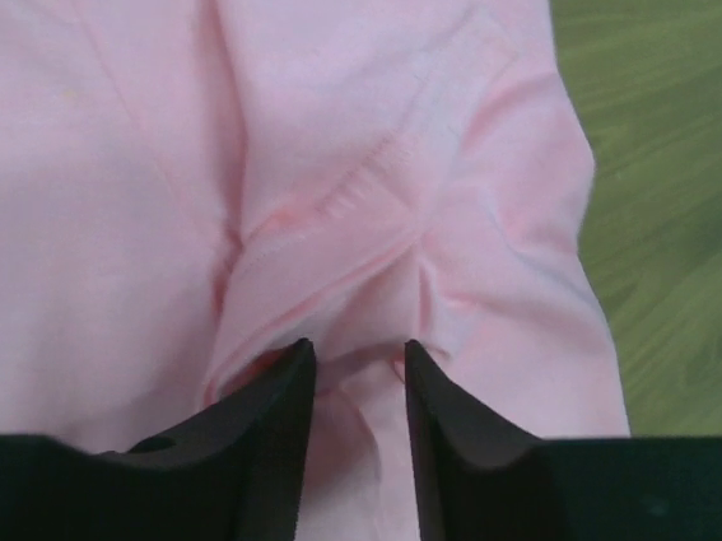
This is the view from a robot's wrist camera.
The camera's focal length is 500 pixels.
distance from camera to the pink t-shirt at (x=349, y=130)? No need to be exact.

The camera depth at the pink t-shirt at (x=349, y=130) is 14 cm.

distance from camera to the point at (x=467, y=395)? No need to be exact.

The camera depth at the point at (x=467, y=395) is 10 cm.

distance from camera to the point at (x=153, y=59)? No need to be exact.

The camera depth at the point at (x=153, y=59) is 13 cm.

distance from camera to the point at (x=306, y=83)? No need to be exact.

The camera depth at the point at (x=306, y=83) is 14 cm.

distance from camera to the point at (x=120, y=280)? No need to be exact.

The camera depth at the point at (x=120, y=280) is 13 cm.

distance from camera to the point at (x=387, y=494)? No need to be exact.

The camera depth at the point at (x=387, y=494) is 16 cm.

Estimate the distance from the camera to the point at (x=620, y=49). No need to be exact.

The depth of the point at (x=620, y=49) is 23 cm.

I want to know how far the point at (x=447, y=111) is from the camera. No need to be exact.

In camera coordinates, the point at (x=447, y=111) has a depth of 16 cm.

